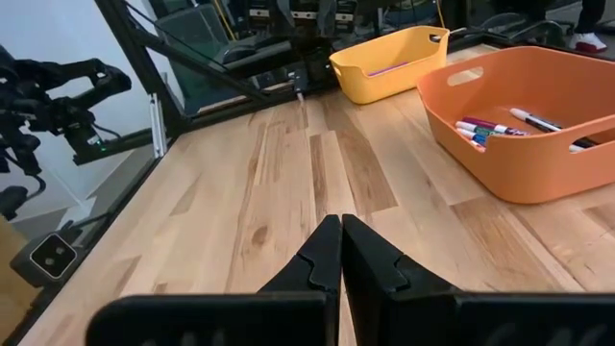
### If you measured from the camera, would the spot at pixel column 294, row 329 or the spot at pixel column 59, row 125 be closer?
From the camera's viewpoint, the closer of the spot at pixel column 294, row 329 and the spot at pixel column 59, row 125 is the spot at pixel column 294, row 329.

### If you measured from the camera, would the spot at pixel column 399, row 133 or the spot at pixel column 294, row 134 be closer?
From the camera's viewpoint, the closer of the spot at pixel column 399, row 133 and the spot at pixel column 294, row 134 is the spot at pixel column 399, row 133.

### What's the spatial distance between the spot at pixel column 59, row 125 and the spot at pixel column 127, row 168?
The estimated distance from the spot at pixel column 127, row 168 to the spot at pixel column 59, row 125 is 0.215 meters.

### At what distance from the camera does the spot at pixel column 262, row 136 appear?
The estimated depth of the spot at pixel column 262, row 136 from the camera is 0.588 meters.

